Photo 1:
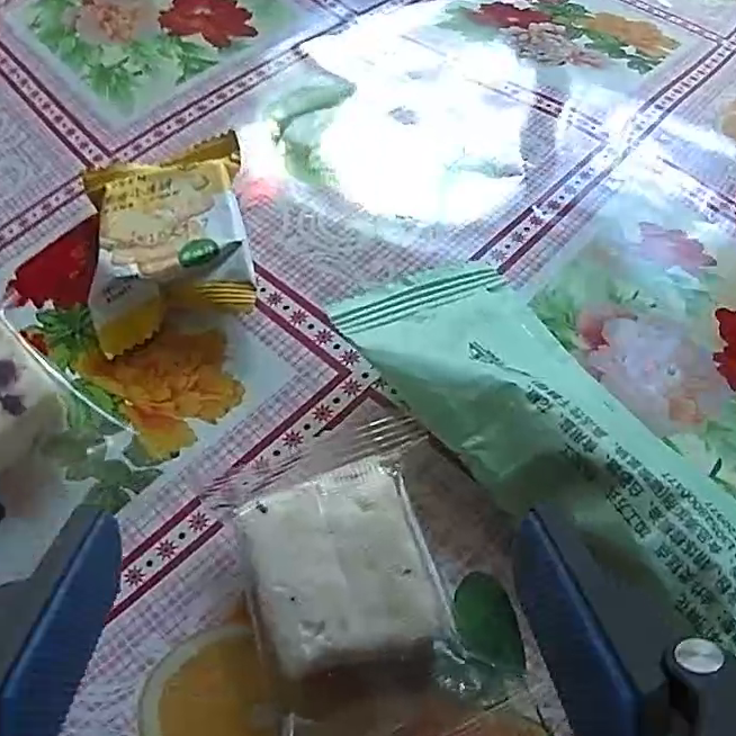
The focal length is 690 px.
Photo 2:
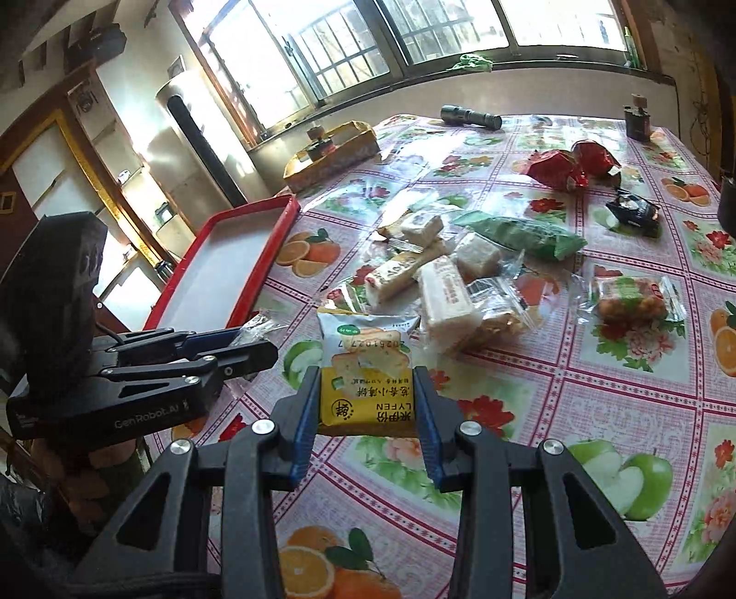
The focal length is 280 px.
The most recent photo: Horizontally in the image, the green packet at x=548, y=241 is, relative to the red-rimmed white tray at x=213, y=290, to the right.
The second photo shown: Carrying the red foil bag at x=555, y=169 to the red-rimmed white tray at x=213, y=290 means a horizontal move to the left in the frame.
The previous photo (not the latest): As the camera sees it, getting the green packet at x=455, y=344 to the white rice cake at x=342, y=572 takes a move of 3cm left, 4cm down and 3cm back.
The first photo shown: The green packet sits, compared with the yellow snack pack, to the right in the photo.
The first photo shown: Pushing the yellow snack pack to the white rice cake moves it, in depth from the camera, closer
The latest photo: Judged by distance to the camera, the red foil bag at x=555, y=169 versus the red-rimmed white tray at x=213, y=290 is closer.
